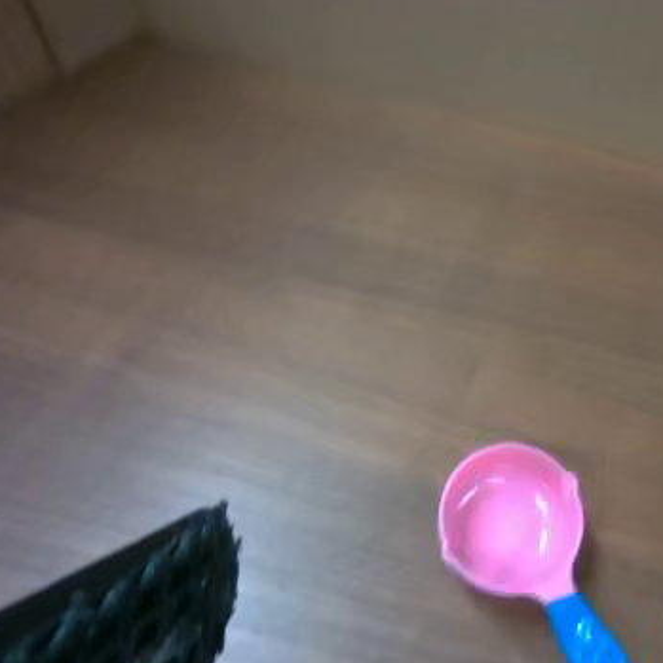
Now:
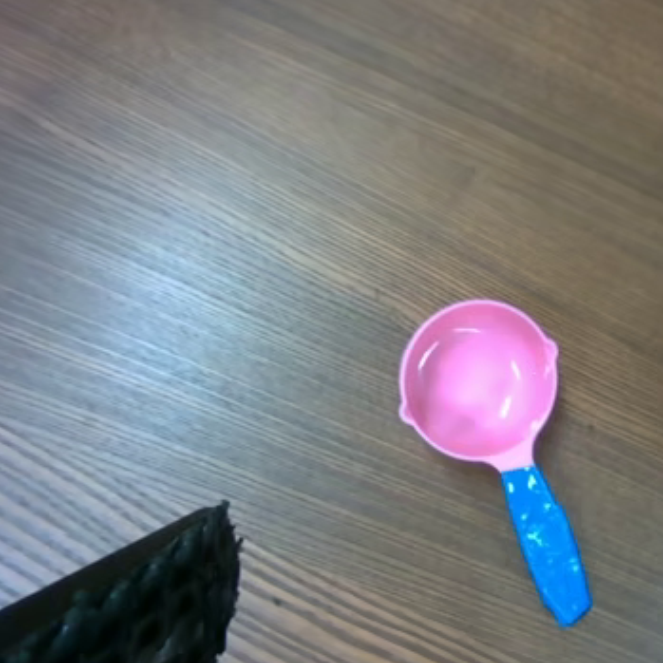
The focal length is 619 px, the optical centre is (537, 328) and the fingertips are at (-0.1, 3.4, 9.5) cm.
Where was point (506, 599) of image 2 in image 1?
out of view
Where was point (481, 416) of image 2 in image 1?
[520, 561]
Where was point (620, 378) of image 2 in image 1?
[643, 512]
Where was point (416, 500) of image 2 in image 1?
[468, 657]
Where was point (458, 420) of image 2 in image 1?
[499, 568]
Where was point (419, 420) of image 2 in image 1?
[462, 561]
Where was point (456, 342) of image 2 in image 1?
[486, 494]
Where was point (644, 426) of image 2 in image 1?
out of view
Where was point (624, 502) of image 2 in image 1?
out of view
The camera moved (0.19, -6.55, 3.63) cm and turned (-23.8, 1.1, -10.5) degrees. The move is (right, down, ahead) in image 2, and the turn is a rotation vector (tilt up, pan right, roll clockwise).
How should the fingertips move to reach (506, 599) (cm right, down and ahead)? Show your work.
Same point in image 1: out of view, so can't triangulate
Estimated depth: about 29.5 cm
Right of the camera = (x - centre x) * depth / focal length = (506 - 537) * 29.5 / 619 = -1.5 cm
Down from the camera = (y - centre y) * depth / focal length = (599 - 328) * 29.5 / 619 = 12.9 cm
From the fingertips = (right, down, depth) - fingertips = (-1.5, 12.9, 29.5) - (-0.1, 3.4, 9.5) = (-1.4, 9.5, 20.0) cm
Between the fingers? no
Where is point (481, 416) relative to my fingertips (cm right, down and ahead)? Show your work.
Same point in image 1: (520, 561)
Lens distortion: small
With the camera's turn undone = (520, 561) rotated by (23.8, -1.1, 10.5) degrees = (493, 288)
Disparity in y = 288 - 416 = -128 px
Pixels from centre = 288 - 328 = -40 px
Depth = (focal length * move down - pixels from centre * move ahead) / disparity = (619 * (-6.55) - (-40) * 3.63) / (-128) = (-4054.45 - (-145.2)) / (-128) = -3909.25 / (-128) = 30.5 cm
Right of the camera = (x - centre x) * depth / focal length = (481 - 537) * 30.5 / 619 = -2.8 cm
Down from the camera = (y - centre y) * depth / focal length = (416 - 328) * 30.5 / 619 = 4.3 cm
From the fingertips = (right, down, depth) - fingertips = (-2.8, 4.3, 30.5) - (-0.1, 3.4, 9.5) = (-2.7, 0.9, 21.0) cm
Between the fingers? no
